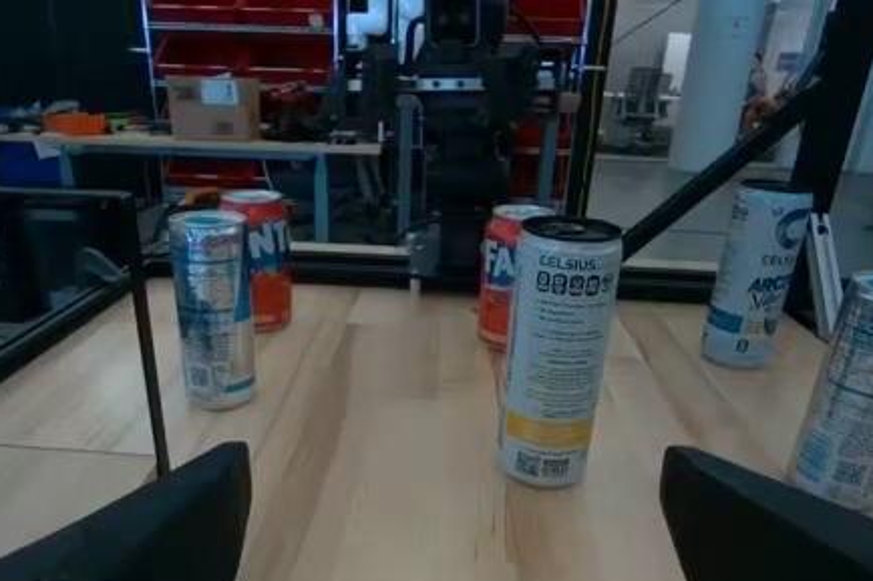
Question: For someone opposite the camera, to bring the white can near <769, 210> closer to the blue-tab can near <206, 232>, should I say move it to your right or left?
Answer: right

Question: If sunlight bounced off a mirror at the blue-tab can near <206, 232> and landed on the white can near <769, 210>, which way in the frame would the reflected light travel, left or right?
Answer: right

